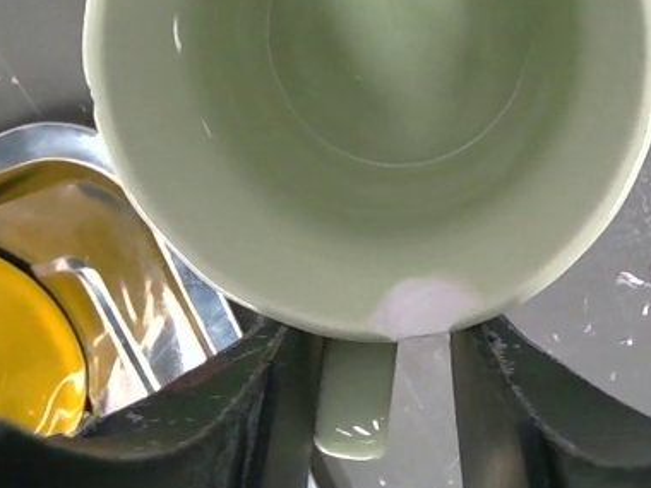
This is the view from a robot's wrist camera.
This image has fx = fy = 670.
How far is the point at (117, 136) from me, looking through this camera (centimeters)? 11.3 cm
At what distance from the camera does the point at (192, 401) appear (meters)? 0.086 m
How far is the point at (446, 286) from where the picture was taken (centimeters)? 12.0 cm
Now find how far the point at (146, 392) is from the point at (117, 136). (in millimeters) 139 mm
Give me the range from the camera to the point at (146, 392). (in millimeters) 232 mm
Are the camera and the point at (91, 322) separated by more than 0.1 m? yes
